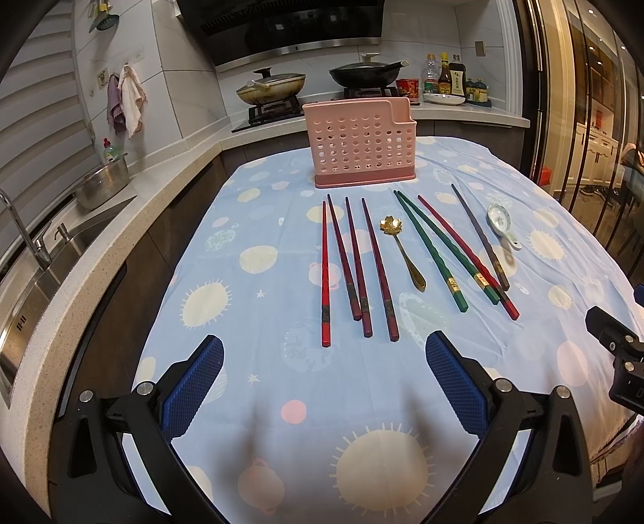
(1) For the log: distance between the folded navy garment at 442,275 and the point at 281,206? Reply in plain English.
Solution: I can't spot any folded navy garment.
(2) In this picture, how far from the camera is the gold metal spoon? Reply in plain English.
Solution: It's roughly 270 millimetres from the lens.
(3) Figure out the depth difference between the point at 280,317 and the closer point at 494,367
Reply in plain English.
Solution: Approximately 77 millimetres.
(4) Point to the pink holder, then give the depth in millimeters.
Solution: 360,145, 369 millimetres
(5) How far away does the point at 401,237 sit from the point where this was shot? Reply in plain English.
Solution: 289 millimetres from the camera.
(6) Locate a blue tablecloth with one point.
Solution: 250,403
